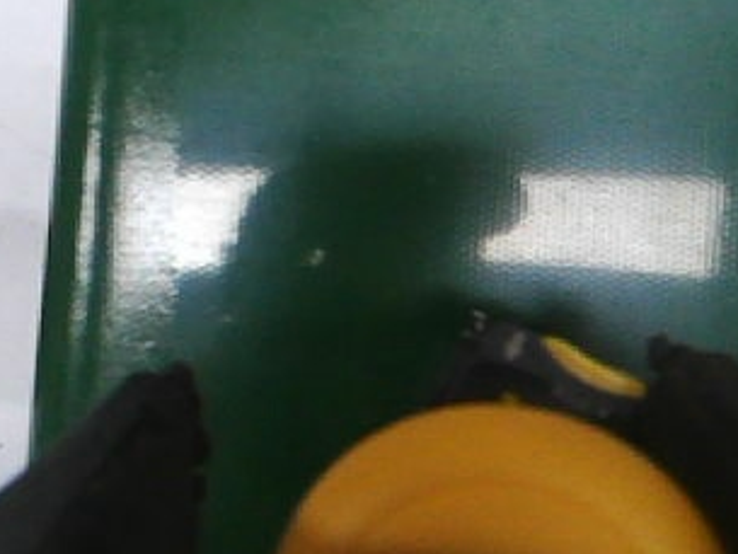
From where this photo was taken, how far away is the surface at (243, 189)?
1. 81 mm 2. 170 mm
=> 2. 170 mm
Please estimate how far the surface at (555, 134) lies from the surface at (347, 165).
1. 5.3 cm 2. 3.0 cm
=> 2. 3.0 cm
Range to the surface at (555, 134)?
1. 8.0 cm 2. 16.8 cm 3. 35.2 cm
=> 2. 16.8 cm
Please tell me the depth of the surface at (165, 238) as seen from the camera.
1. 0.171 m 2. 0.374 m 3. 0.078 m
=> 1. 0.171 m
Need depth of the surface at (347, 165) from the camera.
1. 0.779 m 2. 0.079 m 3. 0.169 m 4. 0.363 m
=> 3. 0.169 m
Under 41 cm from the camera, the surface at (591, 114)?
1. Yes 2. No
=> 1. Yes
